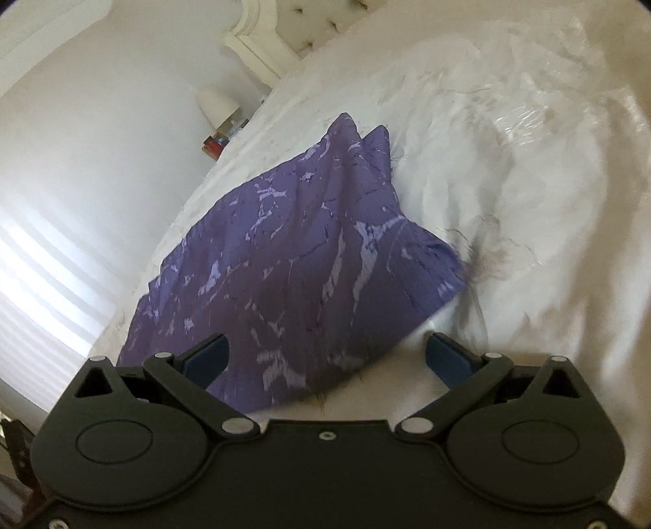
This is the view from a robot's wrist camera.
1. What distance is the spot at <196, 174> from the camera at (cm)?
163.0 cm.
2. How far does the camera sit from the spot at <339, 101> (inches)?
18.7 in.
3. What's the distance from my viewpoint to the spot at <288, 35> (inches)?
43.2 in.
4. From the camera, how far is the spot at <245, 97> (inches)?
61.8 in.
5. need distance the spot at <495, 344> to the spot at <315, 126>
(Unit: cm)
46.2 cm.
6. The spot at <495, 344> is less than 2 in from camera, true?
No.
